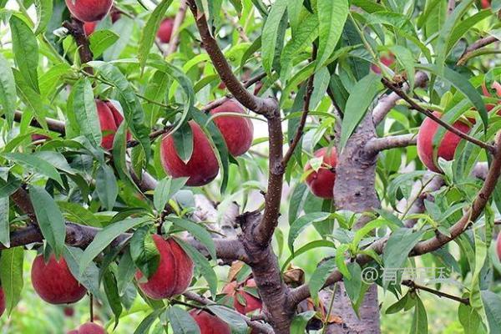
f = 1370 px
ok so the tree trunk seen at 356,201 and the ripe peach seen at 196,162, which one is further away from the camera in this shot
the tree trunk

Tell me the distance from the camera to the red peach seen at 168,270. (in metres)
1.66 meters

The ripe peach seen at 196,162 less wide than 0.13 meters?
yep

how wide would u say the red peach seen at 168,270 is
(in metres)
0.07 meters

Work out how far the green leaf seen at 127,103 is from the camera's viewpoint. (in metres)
1.57 meters

